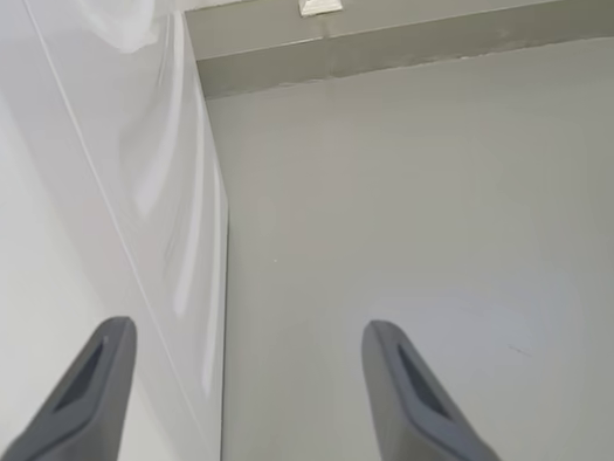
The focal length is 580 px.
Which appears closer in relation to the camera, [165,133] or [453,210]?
[165,133]

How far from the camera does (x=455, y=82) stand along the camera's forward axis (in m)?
0.771

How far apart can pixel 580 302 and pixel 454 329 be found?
10.6 centimetres

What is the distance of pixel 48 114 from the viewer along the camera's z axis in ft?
0.640

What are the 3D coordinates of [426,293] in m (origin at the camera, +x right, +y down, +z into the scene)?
(0.105, 0.056, 0.529)

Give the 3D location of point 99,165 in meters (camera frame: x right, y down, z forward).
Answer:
(-0.089, -0.028, 0.240)

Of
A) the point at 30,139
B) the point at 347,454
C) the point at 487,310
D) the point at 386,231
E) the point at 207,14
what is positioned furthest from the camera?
the point at 207,14

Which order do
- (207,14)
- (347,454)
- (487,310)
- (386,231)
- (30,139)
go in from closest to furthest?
(30,139)
(347,454)
(487,310)
(386,231)
(207,14)

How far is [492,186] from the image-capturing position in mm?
621

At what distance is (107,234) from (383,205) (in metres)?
0.416

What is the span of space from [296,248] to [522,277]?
0.207 metres

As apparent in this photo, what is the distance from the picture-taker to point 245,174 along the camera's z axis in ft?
2.251

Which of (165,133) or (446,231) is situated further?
(446,231)

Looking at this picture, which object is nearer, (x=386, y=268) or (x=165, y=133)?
(x=165, y=133)

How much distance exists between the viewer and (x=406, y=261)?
1.837 ft

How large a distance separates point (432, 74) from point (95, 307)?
26.03 inches

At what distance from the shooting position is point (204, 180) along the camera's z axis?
49.6 cm

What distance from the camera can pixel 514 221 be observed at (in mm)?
582

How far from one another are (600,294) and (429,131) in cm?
27.7

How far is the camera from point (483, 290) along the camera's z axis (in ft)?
1.720

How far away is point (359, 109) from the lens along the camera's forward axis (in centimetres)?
75.6

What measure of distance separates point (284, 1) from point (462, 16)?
256mm

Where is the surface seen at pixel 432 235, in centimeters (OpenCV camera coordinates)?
(12.0, 0.6, 57.9)
